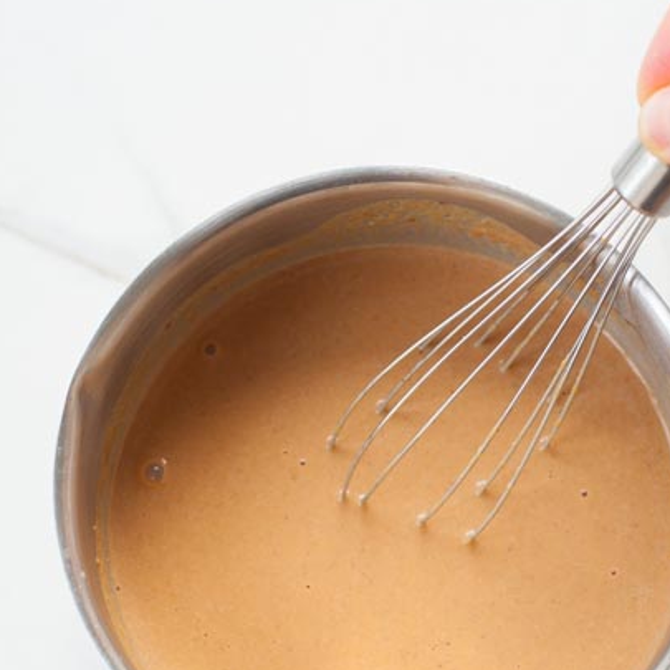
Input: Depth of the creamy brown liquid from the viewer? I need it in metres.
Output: About 0.507 m.
